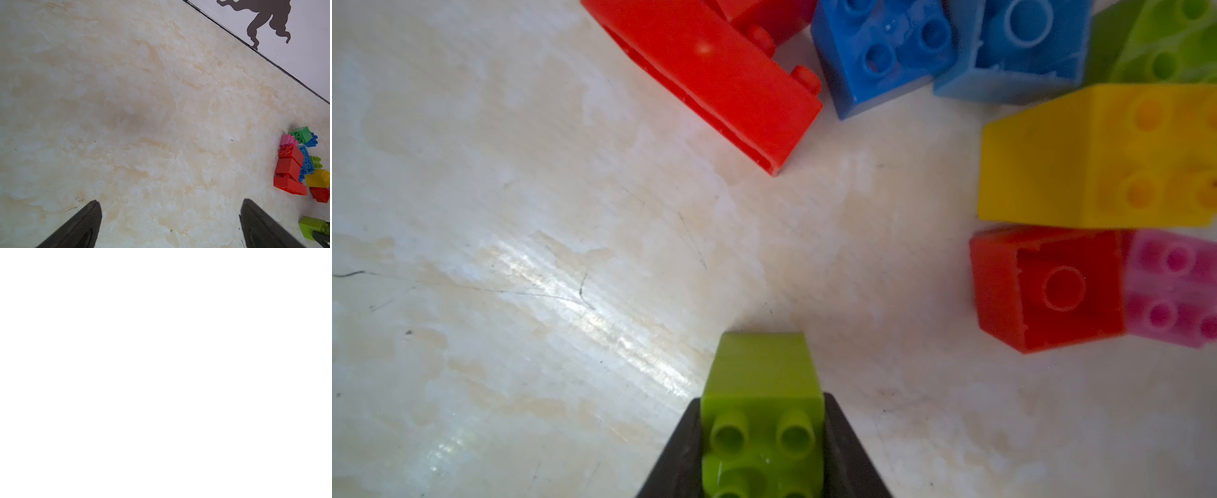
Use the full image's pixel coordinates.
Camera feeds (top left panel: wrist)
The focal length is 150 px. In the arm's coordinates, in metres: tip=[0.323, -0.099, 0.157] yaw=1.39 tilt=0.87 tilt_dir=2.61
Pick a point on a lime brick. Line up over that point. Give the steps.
Lime brick: at (310, 226)
Going straight down, the gripper lands at: (132, 192)
Offset right in the image ≈ 0.386 m
Offset up in the image ≈ -0.075 m
Image right, in the arm's axes = (cos(yaw), sin(yaw)) = (cos(1.39), sin(1.39)) = (0.180, 0.984)
Image up, in the arm's axes = (-sin(yaw), cos(yaw)) = (-0.984, 0.180)
Move = offset right * image right + offset up * image up = 0.386 * (0.180, 0.984) + (-0.075) * (-0.984, 0.180) = (0.143, 0.366) m
Target = tip + move = (0.323, -0.099) + (0.143, 0.366) = (0.466, 0.267) m
Distance to move = sqrt(0.143^2 + 0.366^2) = 0.393 m
Lined up before the move (within 0.02 m)? 0.393 >= 0.02, so no
